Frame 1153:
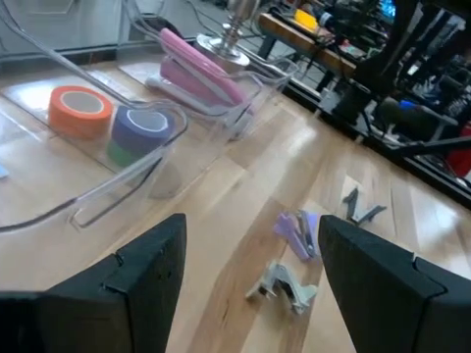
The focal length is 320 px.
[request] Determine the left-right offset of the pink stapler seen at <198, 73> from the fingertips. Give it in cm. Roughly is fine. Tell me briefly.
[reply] 5 centimetres left, approximately.
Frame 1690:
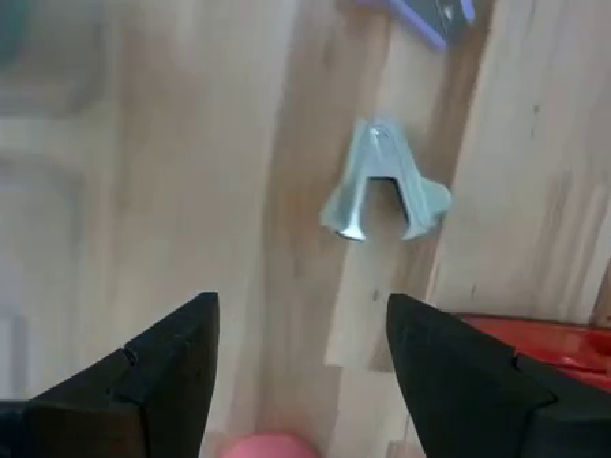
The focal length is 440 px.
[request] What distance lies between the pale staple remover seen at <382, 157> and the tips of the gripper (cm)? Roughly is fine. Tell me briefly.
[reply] Estimated at 11 centimetres.
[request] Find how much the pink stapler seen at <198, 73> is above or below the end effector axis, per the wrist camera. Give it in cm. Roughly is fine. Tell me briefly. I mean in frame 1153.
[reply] Target offset 4 centimetres up.
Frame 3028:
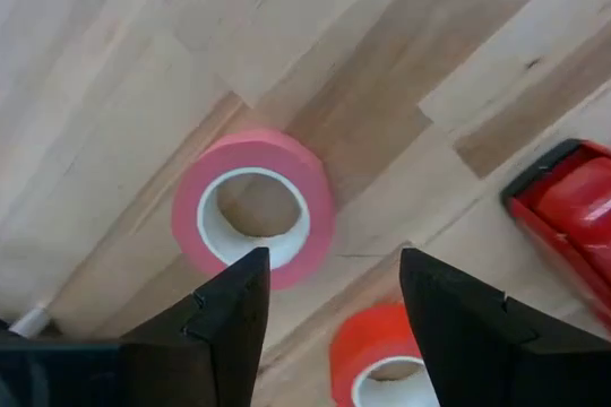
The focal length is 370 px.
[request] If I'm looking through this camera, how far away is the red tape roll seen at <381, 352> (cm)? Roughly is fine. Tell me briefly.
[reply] 16 centimetres.
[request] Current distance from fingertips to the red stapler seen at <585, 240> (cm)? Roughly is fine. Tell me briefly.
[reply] About 8 centimetres from the red stapler seen at <585, 240>.
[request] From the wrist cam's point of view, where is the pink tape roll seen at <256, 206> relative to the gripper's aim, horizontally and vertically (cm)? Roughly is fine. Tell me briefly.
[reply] 3 centimetres left and 0 centimetres up, roughly.
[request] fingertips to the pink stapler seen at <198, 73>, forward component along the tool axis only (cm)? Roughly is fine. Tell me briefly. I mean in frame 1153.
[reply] About 38 centimetres along the axis.
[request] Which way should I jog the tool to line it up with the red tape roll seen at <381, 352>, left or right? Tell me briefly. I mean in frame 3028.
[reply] Right, as far as I can tell.
